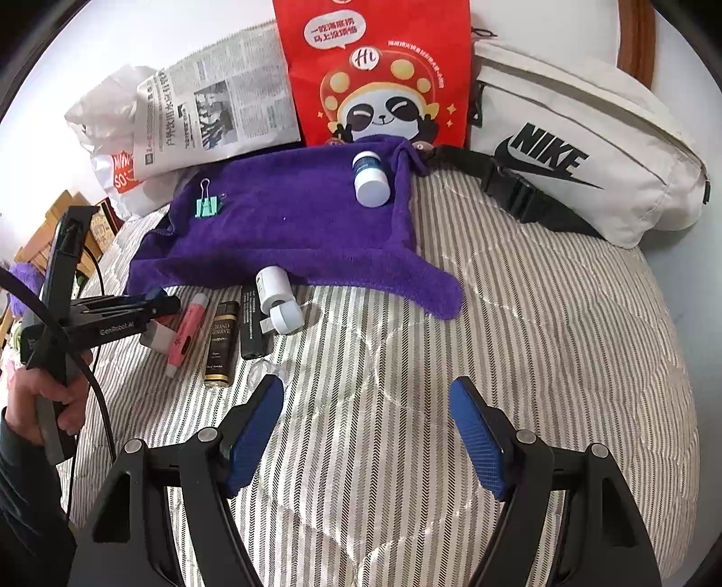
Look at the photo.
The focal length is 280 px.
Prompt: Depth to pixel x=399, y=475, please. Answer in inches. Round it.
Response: Approximately 6in.

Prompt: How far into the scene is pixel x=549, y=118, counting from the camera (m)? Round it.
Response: Approximately 0.20m.

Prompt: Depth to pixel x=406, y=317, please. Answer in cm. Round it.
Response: Approximately 21cm.

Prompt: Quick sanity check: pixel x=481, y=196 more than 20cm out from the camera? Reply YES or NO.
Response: YES.

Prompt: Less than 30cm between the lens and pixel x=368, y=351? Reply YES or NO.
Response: YES.

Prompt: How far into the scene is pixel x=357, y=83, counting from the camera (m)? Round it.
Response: Approximately 0.26m.

